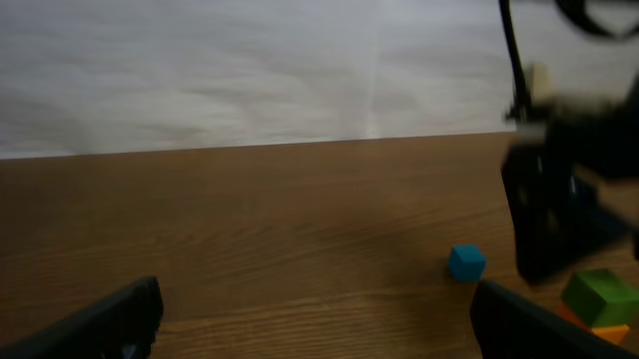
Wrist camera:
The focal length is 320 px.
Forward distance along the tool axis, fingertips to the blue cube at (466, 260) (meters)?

0.203

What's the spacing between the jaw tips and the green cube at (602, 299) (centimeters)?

22.5

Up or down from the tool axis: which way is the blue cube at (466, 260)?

down

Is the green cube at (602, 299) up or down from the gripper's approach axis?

down

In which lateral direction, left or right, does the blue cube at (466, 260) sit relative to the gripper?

right

